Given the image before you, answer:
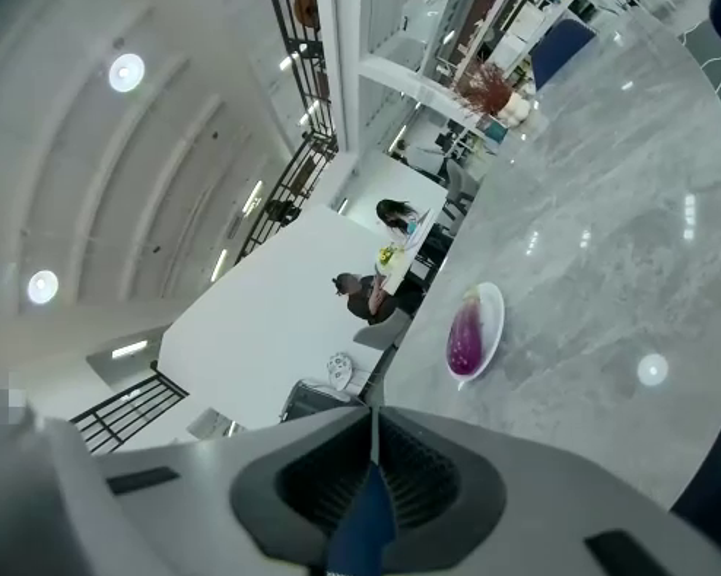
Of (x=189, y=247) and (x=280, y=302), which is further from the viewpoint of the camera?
(x=189, y=247)

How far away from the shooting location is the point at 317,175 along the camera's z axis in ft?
16.864

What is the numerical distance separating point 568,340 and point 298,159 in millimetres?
6275

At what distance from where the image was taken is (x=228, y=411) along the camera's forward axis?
3.280 meters

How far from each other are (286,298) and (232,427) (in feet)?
13.696

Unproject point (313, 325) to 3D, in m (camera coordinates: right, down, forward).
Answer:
(-0.730, 0.574, 3.328)

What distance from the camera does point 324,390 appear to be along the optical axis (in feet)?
10.230

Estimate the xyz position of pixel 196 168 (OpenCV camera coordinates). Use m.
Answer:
(-4.152, -3.042, 4.616)

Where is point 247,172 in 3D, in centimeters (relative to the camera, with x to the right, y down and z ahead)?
(-353.0, -359.0, 619.4)

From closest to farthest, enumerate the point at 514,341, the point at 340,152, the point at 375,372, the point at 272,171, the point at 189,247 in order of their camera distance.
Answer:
1. the point at 514,341
2. the point at 375,372
3. the point at 340,152
4. the point at 189,247
5. the point at 272,171

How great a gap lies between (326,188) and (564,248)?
5.143 meters

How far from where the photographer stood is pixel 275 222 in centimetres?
507.0

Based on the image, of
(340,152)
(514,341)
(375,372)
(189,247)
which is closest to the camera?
(514,341)

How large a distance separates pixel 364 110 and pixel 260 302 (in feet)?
12.788

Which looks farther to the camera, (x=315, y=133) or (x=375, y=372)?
(x=315, y=133)

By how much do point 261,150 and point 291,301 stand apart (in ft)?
18.447

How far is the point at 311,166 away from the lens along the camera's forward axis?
16.762 ft

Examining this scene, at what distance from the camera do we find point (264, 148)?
20.133 ft

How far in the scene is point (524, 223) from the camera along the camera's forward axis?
1.109 feet

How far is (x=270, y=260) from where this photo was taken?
340.1 cm

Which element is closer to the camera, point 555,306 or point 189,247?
point 555,306

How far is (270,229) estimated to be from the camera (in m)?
5.073

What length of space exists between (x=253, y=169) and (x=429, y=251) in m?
6.831
